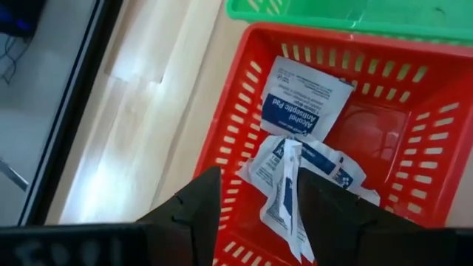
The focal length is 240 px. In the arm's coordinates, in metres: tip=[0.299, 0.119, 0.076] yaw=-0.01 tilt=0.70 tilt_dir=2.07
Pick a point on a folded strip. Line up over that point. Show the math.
Folded strip: at (287, 199)
Where the gripper would land: (281, 181)
Offset right in the picture ≈ 0.003 m
Offset up in the picture ≈ -0.011 m
Picture right, in the arm's axes = (cos(yaw), sin(yaw)) = (cos(-0.01), sin(-0.01)) = (1.000, -0.010)
Picture up, in the arm's axes = (-sin(yaw), cos(yaw)) = (0.010, 1.000)
Move = offset right * picture right + offset up * picture up = 0.003 * (1.000, -0.010) + (-0.011) * (0.010, 1.000) = (0.003, -0.011) m
Goal = tip + move = (0.299, 0.119) + (0.003, -0.011) = (0.302, 0.108) m
Distance to move = sqrt(0.003^2 + (-0.011)^2) = 0.011 m
Lined up before the move (within 0.02 m)? 0.011 < 0.02, so yes
